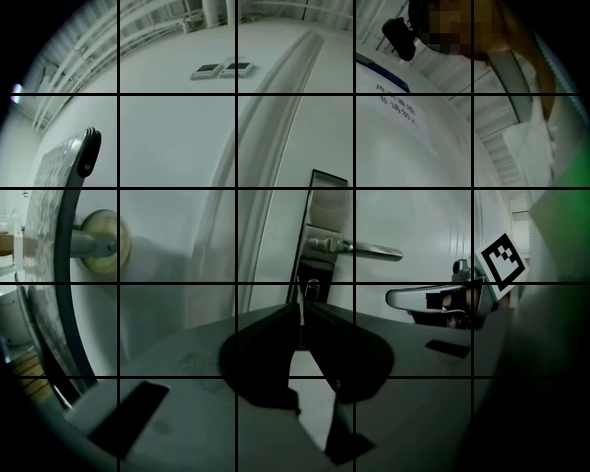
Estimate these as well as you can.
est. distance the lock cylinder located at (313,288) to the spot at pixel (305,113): 34.2 cm
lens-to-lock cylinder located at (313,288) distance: 21.2 cm
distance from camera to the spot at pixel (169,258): 20.0 cm
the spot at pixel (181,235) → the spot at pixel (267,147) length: 22.3 cm
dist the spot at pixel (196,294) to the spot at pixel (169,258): 8.7 cm
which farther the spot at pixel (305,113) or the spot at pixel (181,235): the spot at pixel (305,113)
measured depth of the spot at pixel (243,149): 22.3 cm
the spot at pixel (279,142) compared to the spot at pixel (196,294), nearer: the spot at pixel (196,294)
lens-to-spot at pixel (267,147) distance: 23.0 cm
